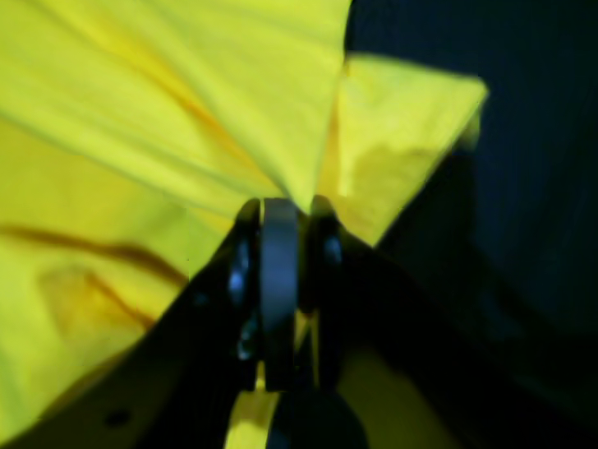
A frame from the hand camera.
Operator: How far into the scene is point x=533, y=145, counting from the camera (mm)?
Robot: 187
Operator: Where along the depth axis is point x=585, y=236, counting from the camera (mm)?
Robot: 181
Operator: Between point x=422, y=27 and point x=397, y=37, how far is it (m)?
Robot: 0.012
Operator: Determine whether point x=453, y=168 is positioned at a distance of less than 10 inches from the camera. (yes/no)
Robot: yes
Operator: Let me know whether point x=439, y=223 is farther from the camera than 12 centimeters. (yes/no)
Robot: yes
